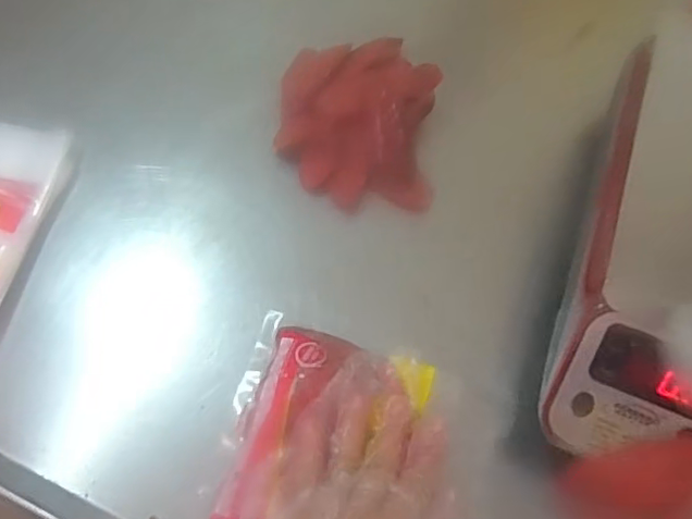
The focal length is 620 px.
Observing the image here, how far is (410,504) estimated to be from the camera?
331 millimetres

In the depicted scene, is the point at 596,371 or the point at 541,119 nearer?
the point at 596,371

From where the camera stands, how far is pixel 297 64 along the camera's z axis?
21.47 inches

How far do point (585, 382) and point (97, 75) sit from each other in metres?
0.513

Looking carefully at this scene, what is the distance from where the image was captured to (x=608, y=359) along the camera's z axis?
1.217 feet

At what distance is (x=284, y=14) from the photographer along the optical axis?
2.035 ft

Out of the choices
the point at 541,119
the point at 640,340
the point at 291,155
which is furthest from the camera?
the point at 541,119

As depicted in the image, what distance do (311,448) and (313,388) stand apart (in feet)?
0.121

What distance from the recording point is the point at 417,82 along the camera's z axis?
49.7 centimetres

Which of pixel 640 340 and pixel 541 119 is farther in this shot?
pixel 541 119

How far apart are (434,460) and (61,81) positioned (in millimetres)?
498

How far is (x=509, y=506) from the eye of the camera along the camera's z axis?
0.409 m

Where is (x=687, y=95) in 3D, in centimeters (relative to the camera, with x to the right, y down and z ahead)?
(27.1, -13.3, 51.2)

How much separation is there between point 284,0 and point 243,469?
0.459m

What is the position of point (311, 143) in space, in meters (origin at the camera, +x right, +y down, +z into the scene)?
(-0.030, -0.098, 0.506)

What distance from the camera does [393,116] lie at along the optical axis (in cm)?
48.2

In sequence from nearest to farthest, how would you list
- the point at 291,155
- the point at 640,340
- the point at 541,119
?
the point at 640,340
the point at 291,155
the point at 541,119

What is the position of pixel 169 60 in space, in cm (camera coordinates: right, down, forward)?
(-18.5, -20.7, 61.4)

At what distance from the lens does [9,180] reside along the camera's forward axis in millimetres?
470

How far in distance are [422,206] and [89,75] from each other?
36.1 centimetres

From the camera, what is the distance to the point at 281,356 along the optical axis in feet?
1.384
